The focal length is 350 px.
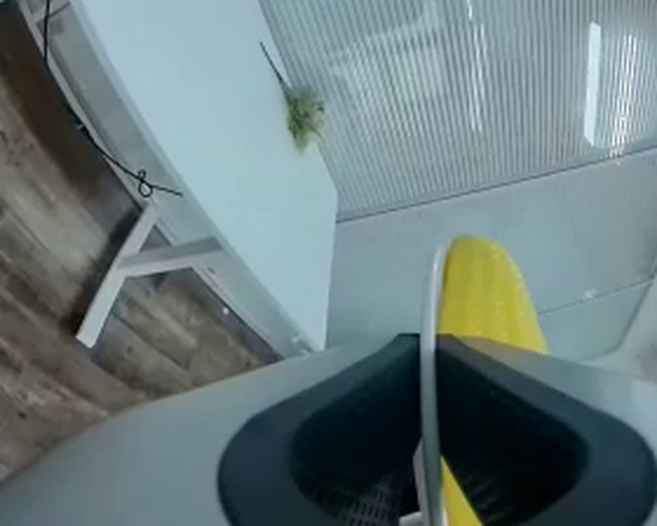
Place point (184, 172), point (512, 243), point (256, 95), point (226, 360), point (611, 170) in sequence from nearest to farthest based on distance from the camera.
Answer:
point (184, 172)
point (256, 95)
point (611, 170)
point (512, 243)
point (226, 360)

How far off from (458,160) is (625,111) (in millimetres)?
658

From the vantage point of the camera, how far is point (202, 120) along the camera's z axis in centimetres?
55.4

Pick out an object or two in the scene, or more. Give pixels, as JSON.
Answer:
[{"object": "plate", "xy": [432, 358]}, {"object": "corn", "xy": [484, 290]}]

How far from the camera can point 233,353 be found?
74.60 inches

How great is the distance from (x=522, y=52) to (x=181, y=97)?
0.921 meters

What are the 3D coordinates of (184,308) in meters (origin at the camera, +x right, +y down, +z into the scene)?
(-0.632, 0.211, 1.617)

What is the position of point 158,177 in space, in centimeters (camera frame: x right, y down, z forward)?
(-63.1, -28.5, 127.5)

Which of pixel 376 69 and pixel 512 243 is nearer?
pixel 376 69

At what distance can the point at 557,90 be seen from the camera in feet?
2.867

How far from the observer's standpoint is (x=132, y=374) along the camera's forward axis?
1.320 m

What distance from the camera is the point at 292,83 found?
99.1 cm

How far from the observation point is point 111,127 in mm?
1136

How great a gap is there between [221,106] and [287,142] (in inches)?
11.36

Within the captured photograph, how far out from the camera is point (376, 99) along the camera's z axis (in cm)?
99.8

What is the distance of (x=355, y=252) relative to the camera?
1529mm

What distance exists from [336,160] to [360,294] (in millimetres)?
774

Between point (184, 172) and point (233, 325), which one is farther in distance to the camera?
point (233, 325)
